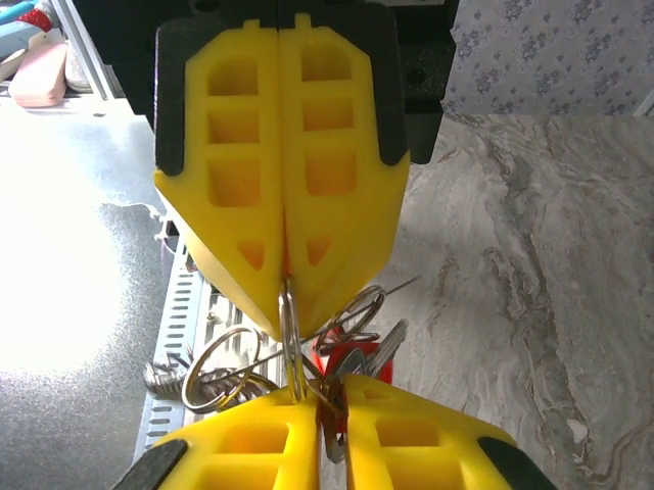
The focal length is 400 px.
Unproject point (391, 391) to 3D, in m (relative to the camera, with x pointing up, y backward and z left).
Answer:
(-0.030, -0.083, -0.013)

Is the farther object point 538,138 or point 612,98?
point 612,98

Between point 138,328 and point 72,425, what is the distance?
4.14 inches

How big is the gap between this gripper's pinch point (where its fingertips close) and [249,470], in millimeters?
36

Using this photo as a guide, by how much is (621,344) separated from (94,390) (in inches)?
22.28

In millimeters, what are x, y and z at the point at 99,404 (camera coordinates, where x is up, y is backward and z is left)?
(-154, -381, 221)

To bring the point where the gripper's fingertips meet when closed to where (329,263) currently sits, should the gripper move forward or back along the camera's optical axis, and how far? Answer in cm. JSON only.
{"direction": "back", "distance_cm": 1.8}

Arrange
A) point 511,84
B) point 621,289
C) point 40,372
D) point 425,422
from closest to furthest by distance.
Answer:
point 425,422
point 40,372
point 621,289
point 511,84

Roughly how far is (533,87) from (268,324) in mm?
828

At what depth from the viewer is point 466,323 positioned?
454 mm

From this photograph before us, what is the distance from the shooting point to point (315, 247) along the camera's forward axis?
7.6 centimetres

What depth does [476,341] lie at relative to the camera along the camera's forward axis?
17.34 inches

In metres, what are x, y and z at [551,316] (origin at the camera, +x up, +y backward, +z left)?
(-0.084, -0.464, -0.261)

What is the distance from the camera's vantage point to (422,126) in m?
0.135

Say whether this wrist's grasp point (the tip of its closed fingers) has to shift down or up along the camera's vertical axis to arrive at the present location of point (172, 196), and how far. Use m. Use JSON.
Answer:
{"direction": "up", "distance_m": 0.045}

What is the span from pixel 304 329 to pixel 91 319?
1.461 ft

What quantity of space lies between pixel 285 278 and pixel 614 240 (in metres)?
0.615

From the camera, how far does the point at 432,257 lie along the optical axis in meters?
0.508

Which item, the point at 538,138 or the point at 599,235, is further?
the point at 538,138

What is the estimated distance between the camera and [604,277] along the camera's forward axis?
0.502 meters

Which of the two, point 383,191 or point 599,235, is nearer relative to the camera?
point 383,191

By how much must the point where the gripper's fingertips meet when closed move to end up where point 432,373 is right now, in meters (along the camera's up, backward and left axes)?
(-0.098, -0.323, -0.108)

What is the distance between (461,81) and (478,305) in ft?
1.477

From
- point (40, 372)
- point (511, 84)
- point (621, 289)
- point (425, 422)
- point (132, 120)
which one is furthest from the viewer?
point (511, 84)

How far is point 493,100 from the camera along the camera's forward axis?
753 mm

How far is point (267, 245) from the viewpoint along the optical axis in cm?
7.5

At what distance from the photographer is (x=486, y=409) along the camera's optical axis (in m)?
0.396
